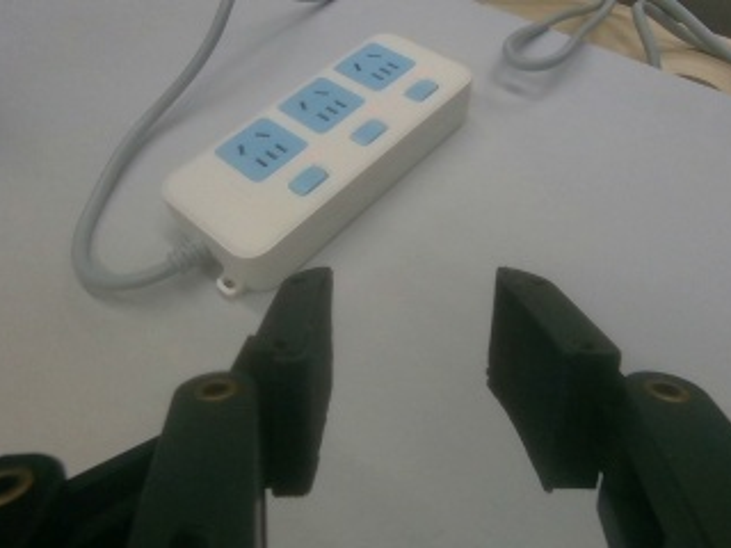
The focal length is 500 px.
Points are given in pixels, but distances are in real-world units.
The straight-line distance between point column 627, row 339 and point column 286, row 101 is 20.1 centimeters.
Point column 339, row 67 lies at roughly 27.6 centimeters from the camera.
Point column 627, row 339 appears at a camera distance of 21.2 centimeters.
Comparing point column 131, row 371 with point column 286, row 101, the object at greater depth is point column 286, row 101.
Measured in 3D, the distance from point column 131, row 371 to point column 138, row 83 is 20.9 centimeters.
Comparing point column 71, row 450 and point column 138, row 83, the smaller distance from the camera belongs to point column 71, row 450.
